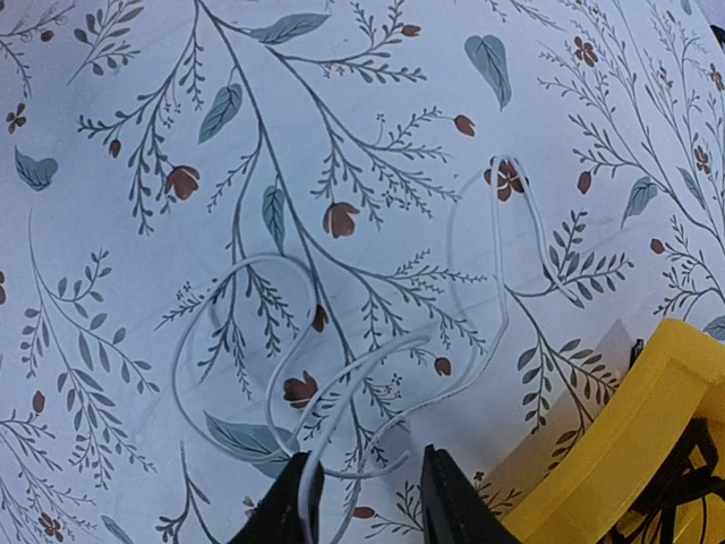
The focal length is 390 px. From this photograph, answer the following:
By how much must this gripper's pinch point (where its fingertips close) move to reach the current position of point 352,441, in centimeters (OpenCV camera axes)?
(-0.5, 0.5, 2.7)

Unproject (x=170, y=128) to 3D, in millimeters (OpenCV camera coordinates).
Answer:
(-65, -47, 113)

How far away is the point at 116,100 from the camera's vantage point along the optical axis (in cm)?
11.0

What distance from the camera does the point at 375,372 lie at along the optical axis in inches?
4.77

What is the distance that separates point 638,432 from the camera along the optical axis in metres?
0.092

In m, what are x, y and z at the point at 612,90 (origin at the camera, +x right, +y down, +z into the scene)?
(0.111, -0.081, 0.136)

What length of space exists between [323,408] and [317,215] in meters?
0.062

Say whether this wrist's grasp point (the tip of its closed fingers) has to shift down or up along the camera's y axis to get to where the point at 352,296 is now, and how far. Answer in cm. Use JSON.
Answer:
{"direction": "up", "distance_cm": 4.4}

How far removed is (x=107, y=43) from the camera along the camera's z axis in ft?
0.357

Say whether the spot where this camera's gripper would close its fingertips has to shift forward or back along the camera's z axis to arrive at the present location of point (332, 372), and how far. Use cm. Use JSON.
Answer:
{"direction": "forward", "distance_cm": 2.6}

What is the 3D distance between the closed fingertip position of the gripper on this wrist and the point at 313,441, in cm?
3.1

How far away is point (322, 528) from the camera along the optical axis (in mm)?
118

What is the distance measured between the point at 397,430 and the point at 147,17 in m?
0.179

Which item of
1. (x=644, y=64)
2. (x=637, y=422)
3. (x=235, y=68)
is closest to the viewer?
(x=637, y=422)

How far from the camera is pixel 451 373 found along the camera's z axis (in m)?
0.124

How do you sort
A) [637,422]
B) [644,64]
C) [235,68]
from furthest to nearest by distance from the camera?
[644,64], [235,68], [637,422]

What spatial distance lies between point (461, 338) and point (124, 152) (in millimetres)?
132

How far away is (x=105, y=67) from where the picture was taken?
10.9 centimetres

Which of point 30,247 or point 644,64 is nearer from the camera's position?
point 30,247

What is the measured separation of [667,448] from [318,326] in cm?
12.0

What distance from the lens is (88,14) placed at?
107mm

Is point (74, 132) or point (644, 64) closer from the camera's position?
point (74, 132)

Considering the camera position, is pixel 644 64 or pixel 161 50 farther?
pixel 644 64

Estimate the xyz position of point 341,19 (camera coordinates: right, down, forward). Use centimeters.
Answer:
(-0.8, -9.1, 12.1)

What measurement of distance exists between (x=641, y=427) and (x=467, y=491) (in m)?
0.069

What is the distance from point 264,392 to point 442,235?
0.077 meters

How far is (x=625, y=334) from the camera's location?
0.135 m
